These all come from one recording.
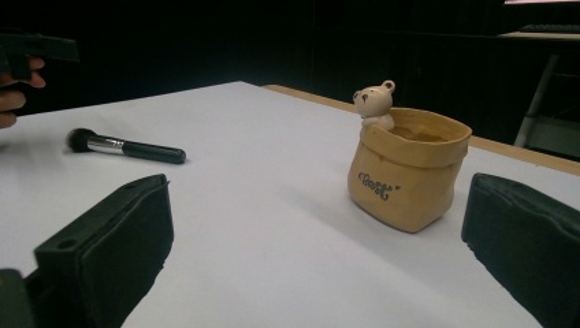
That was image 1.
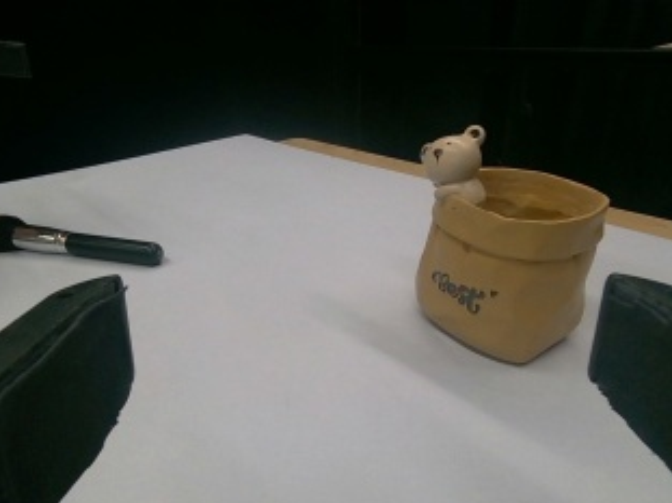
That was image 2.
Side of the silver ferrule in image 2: left.
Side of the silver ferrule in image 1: left.
